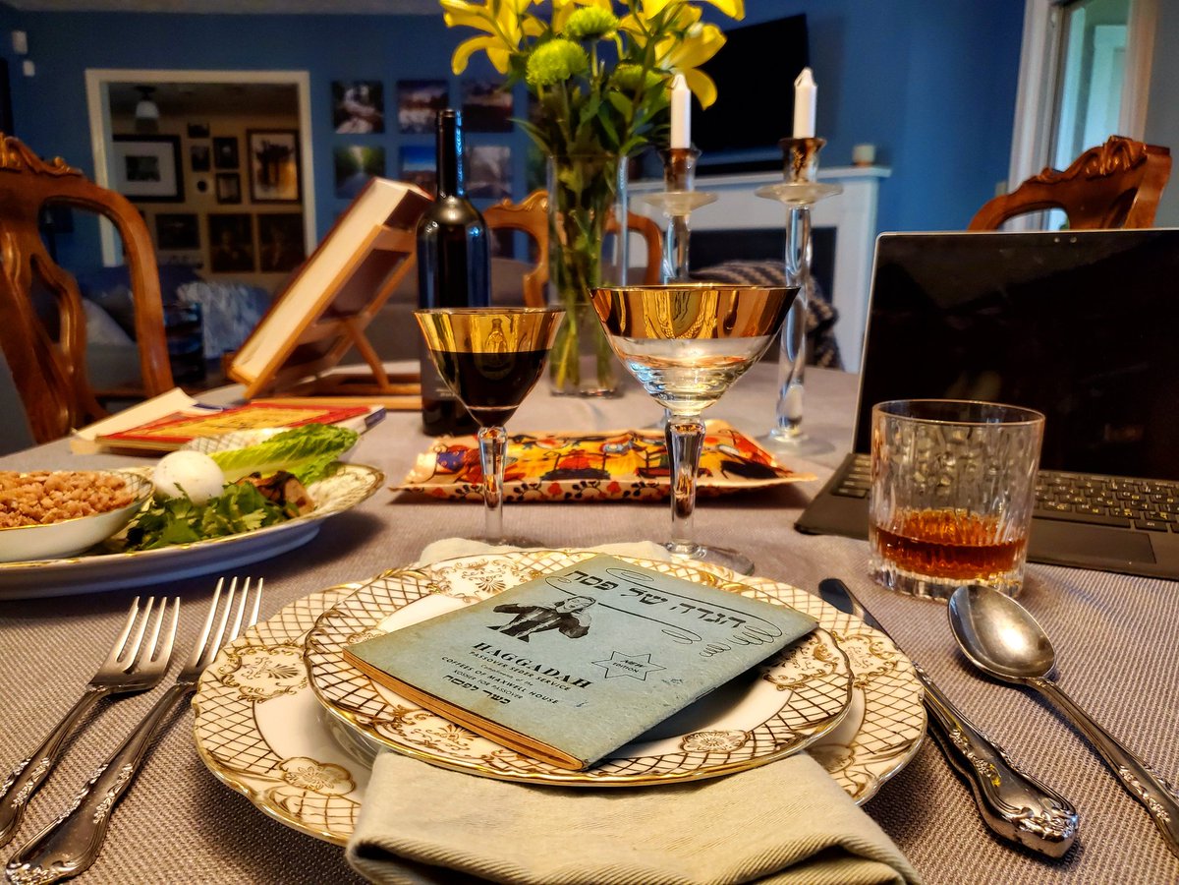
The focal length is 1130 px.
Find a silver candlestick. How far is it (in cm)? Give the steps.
Pixel: (802, 277)
Edge pixels: (792, 452), (802, 138)
Apparent span = sqrt((802 - 792)^2 + (452 - 138)^2) = 314 px
Real span ≈ 26.5 cm
Depth = focal length * real span / apparent span = 1130 * 26.5 / 314 = 95.4 cm
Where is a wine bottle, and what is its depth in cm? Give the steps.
Pixel: (448, 270)
Edge pixels: (441, 433), (453, 110)
Apparent span = sqrt((453 - 441)^2 + (433 - 110)^2) = 323 px
Real span ≈ 27.3 cm
Depth = focal length * real span / apparent span = 1130 * 27.3 / 323 = 95.5 cm
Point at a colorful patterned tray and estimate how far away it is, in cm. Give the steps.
Pixel: (595, 467)
Edge pixels: (394, 489), (812, 474)
Apparent span = sqrt((812 - 394)^2 + (489 - 474)^2) = 418 px
Real span ≈ 29.7 cm
Depth = focal length * real span / apparent span = 1130 * 29.7 / 418 = 80.3 cm
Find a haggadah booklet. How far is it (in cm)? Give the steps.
Pixel: (578, 655)
Edge pixels: (369, 677), (814, 623)
Apparent span = sqrt((814 - 369)^2 + (677 - 623)^2) = 448 px
Real span ≈ 18.5 cm
Depth = focal length * real span / apparent span = 1130 * 18.5 / 448 = 46.7 cm
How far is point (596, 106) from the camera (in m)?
1.035
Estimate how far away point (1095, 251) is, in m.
0.788
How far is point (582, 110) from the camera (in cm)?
104.4
